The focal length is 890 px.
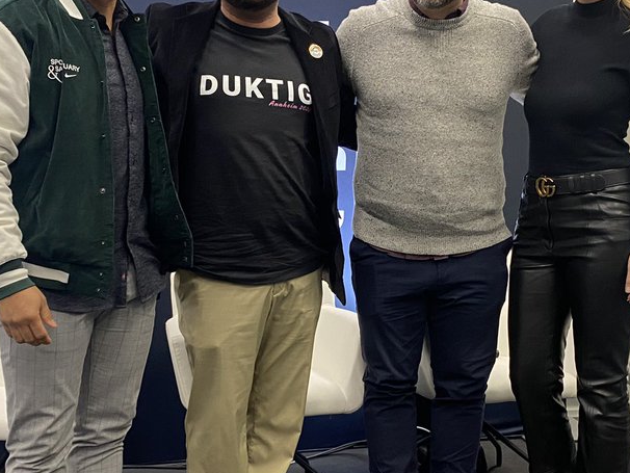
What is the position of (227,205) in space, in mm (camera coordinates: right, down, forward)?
(-232, -82, 2351)

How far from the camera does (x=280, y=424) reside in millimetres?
2535

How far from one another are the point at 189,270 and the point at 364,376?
65 cm

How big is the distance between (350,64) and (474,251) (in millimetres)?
633

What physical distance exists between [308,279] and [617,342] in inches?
34.2

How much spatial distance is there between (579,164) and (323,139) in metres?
0.70

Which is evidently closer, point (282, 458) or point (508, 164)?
point (282, 458)

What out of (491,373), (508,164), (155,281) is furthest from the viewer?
(508,164)

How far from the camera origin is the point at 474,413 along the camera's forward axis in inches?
103

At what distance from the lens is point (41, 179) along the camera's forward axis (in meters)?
2.04

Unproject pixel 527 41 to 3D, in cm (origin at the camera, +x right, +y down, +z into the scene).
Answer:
(60, -55, 249)

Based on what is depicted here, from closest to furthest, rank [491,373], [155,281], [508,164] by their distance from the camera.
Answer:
[155,281] < [491,373] < [508,164]

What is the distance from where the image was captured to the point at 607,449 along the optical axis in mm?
2462

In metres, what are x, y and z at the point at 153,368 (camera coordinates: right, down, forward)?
(-0.63, 0.52, 3.48)

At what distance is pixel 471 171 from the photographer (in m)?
2.47

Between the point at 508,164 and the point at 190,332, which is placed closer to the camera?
the point at 190,332

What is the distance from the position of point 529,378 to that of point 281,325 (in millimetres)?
725

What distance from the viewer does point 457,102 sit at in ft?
8.02

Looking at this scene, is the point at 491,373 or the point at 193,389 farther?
the point at 491,373

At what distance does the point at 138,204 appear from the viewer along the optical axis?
2.20 meters

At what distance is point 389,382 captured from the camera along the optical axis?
101 inches

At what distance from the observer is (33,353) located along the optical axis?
80.9 inches

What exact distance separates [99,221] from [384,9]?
104 cm
